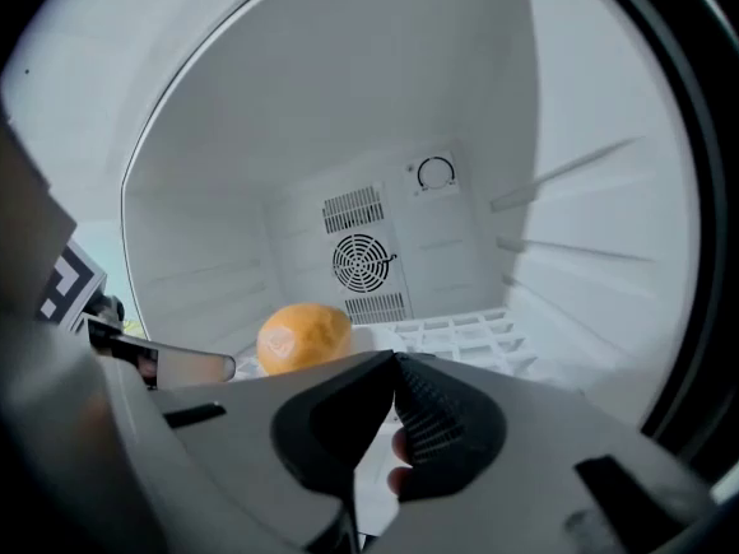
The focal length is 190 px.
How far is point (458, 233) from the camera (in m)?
0.231
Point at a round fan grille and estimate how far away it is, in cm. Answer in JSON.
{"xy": [361, 260], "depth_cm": 24.8}
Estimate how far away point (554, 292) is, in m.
0.103
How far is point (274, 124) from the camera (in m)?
0.127
